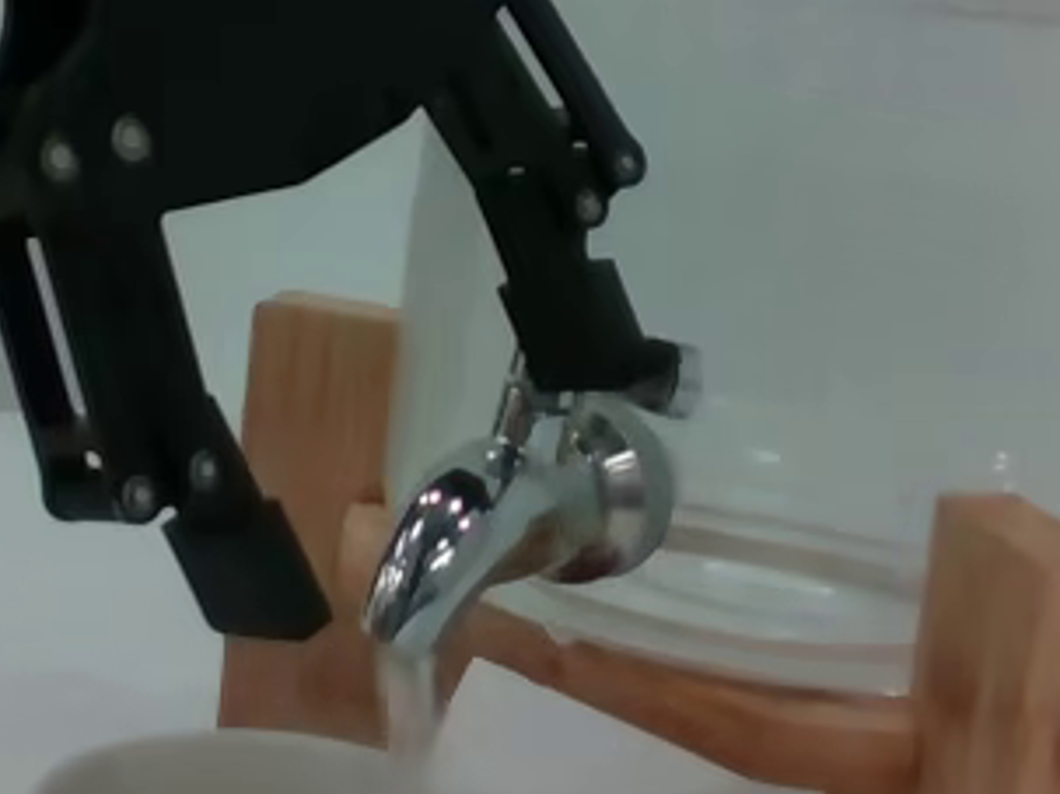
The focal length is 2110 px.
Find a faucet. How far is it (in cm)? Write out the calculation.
Location: (505, 512)
Endpoints: (426, 655), (633, 404)
Apparent span = √((633 − 426)² + (655 − 404)²) = 325 px
Real span ≈ 5.7 cm
Depth = focal length × real span ÷ apparent span = 2110 × 5.7 ÷ 325 = 37.0 cm
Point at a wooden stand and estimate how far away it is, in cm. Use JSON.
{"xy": [956, 778], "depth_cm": 34.7}
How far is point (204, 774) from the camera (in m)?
0.360
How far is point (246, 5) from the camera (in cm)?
27.1
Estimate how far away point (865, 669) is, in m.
0.367
